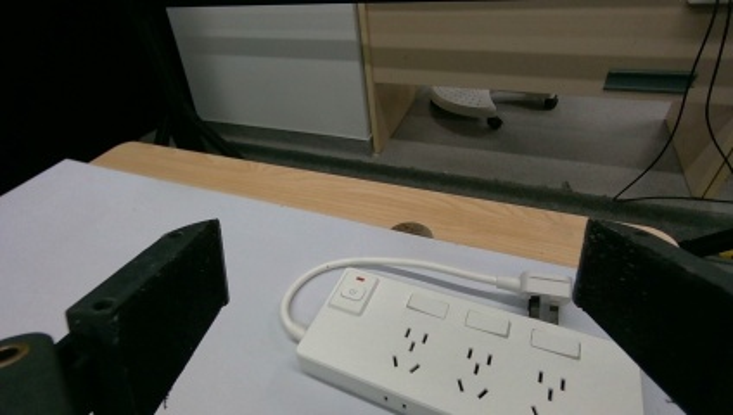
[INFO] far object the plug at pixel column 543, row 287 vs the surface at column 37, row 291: surface at column 37, row 291
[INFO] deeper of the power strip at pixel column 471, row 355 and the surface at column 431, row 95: surface at column 431, row 95
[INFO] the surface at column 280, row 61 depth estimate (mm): 1553
